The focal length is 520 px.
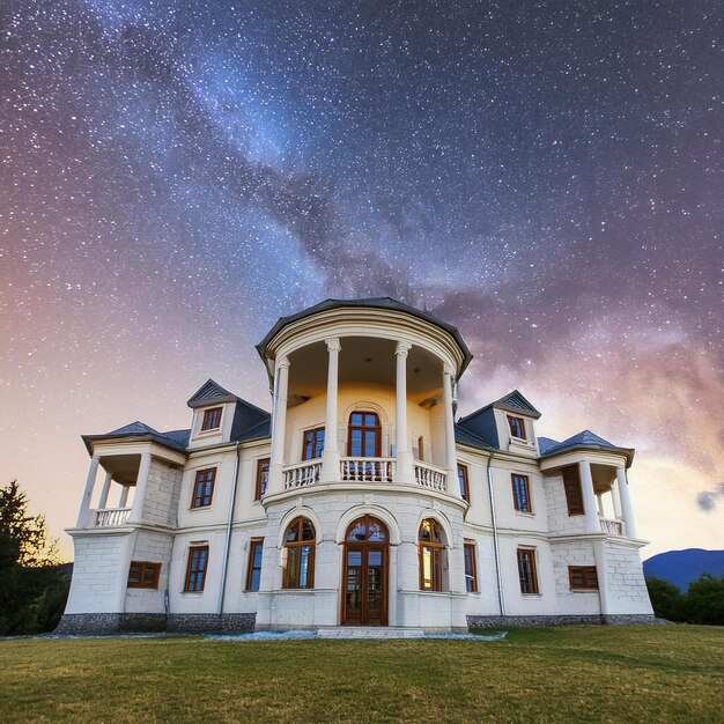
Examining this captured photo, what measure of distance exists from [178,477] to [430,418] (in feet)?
40.7

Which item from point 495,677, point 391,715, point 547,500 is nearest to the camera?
point 391,715

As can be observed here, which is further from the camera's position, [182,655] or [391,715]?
[182,655]

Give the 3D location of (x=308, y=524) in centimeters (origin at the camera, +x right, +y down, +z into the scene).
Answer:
(-171, 517, 1658)

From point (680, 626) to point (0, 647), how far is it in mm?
22928

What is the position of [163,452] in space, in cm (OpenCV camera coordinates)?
(-913, 418, 2397)

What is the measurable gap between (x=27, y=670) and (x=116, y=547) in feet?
47.2

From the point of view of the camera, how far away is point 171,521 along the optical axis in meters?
24.0

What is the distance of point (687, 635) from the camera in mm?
15125

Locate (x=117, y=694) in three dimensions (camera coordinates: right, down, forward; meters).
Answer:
(-3.04, 4.14, 6.48)

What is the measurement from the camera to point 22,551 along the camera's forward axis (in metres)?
34.0

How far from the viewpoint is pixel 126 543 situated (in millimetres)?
21844

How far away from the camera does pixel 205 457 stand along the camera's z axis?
82.0 feet

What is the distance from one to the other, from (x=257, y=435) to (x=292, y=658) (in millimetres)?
15431

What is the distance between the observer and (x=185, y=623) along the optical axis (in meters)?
22.0

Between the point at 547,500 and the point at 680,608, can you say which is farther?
the point at 680,608

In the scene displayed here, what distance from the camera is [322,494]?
16.4 metres

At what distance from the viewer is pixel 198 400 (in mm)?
26453

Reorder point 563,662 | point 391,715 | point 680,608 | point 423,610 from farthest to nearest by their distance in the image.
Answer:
point 680,608, point 423,610, point 563,662, point 391,715

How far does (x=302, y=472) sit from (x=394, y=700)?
12055mm

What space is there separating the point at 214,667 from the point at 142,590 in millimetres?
15848

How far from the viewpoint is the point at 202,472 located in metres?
24.8

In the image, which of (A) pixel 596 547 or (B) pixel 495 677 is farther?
(A) pixel 596 547
